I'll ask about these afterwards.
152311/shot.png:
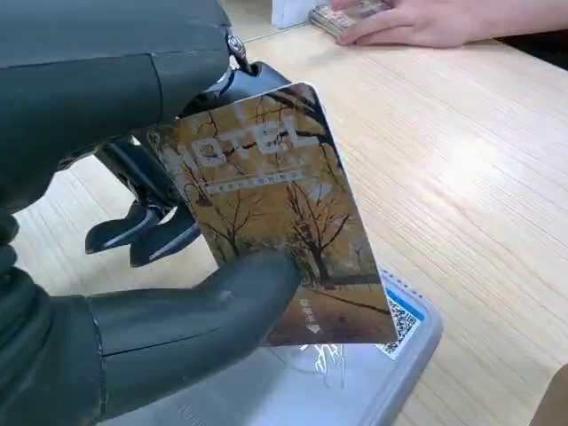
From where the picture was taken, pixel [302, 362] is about 12.4 cm away.
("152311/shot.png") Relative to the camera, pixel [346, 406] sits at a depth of 11.5 cm.
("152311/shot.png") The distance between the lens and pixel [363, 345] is 12.9 cm.
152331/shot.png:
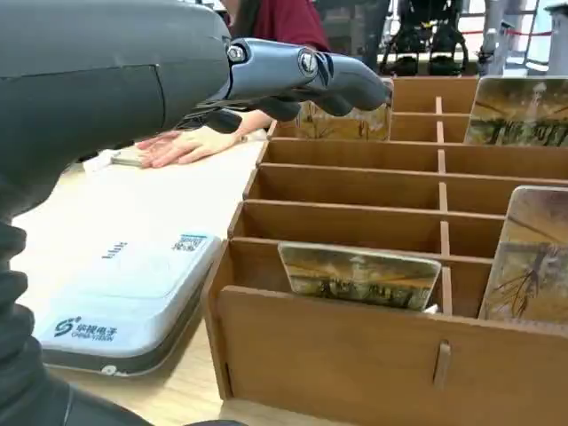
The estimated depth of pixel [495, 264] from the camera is 14.2 cm.
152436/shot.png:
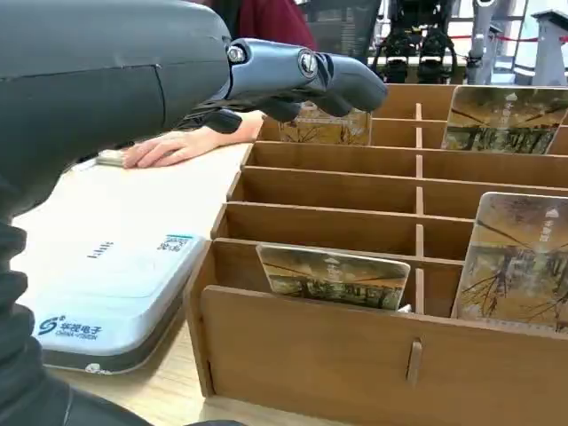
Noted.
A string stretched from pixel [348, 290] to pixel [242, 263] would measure 5.8 cm.
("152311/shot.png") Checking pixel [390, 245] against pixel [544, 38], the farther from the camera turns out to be pixel [544, 38].
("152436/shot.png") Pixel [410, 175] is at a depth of 20.7 cm.
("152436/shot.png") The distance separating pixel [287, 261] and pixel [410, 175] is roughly 10.6 cm.
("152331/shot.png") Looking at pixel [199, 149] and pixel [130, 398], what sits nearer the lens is pixel [130, 398].
